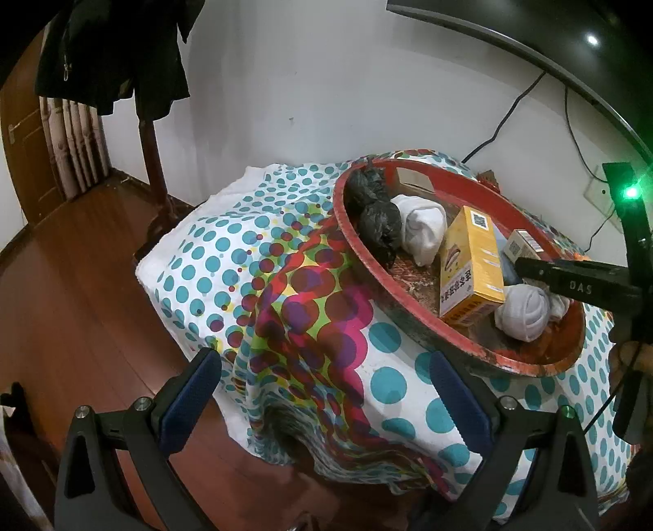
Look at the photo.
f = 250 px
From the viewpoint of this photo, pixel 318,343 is 16.7 centimeters away.
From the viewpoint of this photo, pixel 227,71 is 54.0 centimeters away.
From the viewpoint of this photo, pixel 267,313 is 18.7 centimeters away.
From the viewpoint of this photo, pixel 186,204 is 111.2 centimeters away.
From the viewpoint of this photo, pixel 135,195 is 132.8 centimeters away.
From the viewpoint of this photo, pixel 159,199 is 78.4 centimeters away.
